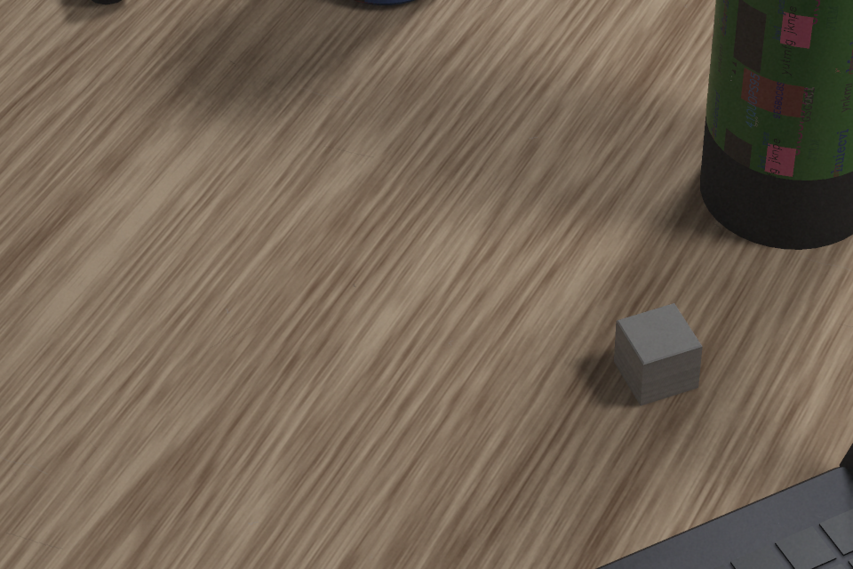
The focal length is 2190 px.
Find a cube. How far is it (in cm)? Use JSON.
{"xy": [657, 354], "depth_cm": 84.7}
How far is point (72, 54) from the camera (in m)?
1.021
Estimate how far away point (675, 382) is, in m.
0.860
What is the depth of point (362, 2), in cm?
103.7
